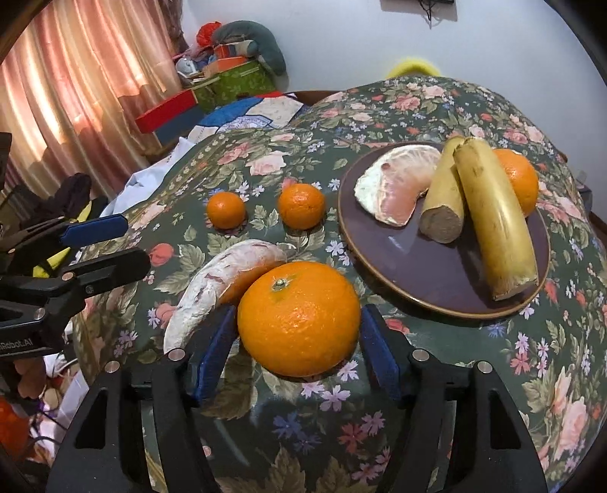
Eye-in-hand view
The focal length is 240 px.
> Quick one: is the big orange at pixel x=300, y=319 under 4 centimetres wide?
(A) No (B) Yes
(A)
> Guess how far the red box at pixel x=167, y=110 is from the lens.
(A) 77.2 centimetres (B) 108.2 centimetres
(A)
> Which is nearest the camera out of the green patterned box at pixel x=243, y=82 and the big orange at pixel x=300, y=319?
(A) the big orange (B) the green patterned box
(A)
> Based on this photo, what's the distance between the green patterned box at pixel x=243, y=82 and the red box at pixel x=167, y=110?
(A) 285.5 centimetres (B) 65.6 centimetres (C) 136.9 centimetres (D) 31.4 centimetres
(B)
